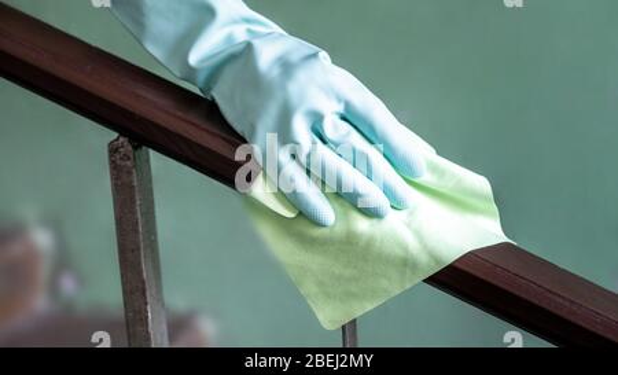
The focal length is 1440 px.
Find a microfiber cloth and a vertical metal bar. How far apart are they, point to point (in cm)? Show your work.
Microfiber cloth: at (378, 243), depth: about 120.6 cm
Vertical metal bar: at (136, 245), depth: about 121.5 cm
Offset in the image plane: about 20.4 cm
Depth offset = 121.5 - 120.6 = 0.9 cm
Straight-line distance = sqrt(offset in the image plane^2 + depth offset^2) = sqrt(20.4^2 + 0.9^2) = 20.4 cm
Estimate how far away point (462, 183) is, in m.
1.283
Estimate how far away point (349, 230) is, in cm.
121.1
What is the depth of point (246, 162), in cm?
118.8
